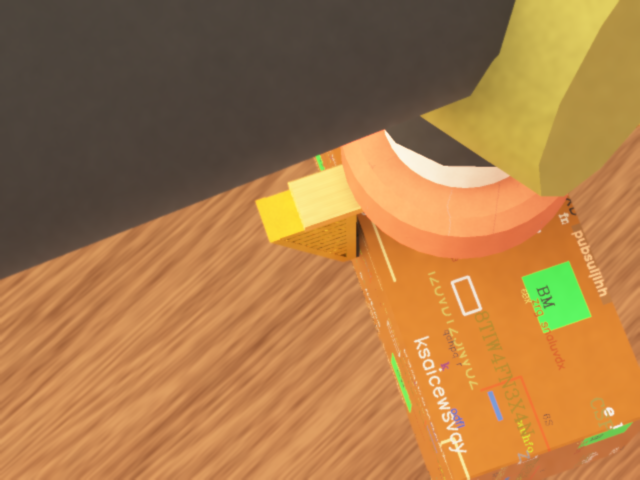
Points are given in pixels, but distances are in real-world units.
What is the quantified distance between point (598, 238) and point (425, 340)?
1.32 meters

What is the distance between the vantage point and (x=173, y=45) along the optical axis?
0.28 meters

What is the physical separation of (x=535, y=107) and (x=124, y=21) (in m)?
0.12

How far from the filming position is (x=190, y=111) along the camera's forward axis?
0.926ft

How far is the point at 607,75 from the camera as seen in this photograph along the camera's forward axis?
0.37 metres

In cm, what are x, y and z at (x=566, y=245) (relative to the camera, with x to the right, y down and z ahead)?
(8.3, 0.2, 57.3)

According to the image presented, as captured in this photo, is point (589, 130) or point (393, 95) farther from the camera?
point (589, 130)

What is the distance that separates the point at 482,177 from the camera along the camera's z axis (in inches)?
19.32

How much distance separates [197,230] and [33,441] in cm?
29.7

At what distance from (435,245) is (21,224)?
0.877ft

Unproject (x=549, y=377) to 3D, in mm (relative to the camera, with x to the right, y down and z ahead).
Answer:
(76, 45, 560)

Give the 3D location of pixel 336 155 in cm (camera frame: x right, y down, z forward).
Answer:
(0.6, -2.9, 58.3)

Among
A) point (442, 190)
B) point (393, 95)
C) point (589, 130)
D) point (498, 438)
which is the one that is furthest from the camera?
point (498, 438)

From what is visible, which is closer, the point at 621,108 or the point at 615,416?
the point at 621,108

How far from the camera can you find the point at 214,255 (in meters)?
1.85

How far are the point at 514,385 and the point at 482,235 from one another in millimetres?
77

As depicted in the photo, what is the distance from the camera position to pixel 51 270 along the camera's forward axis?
1.84 metres

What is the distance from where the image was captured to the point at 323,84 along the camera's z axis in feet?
1.02

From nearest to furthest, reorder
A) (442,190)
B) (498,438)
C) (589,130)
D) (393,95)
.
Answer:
(393,95)
(589,130)
(442,190)
(498,438)

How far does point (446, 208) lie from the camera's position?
501 millimetres

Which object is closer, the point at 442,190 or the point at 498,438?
the point at 442,190

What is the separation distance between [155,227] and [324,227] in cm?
133.4

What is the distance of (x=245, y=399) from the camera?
1762 mm
